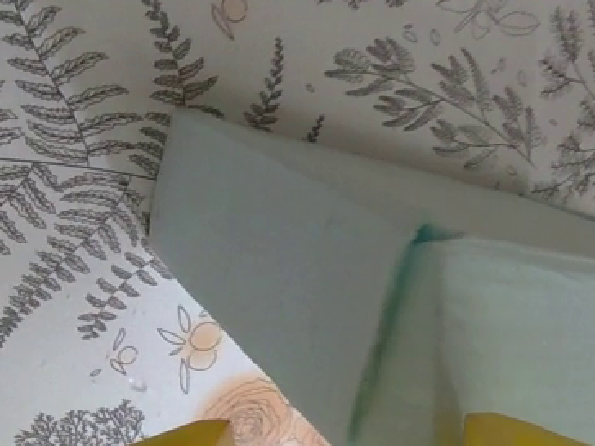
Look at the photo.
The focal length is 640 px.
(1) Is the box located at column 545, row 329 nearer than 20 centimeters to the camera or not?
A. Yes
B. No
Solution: A
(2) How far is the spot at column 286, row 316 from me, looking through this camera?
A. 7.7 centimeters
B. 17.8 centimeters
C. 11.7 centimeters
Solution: C
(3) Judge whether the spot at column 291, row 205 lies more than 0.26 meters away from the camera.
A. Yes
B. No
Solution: B
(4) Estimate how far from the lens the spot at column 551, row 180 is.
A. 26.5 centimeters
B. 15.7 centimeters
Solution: A
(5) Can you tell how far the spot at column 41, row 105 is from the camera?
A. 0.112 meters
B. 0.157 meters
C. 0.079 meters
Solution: B
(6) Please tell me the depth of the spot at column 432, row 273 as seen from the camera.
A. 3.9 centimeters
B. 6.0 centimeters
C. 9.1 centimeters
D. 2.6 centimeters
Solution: C
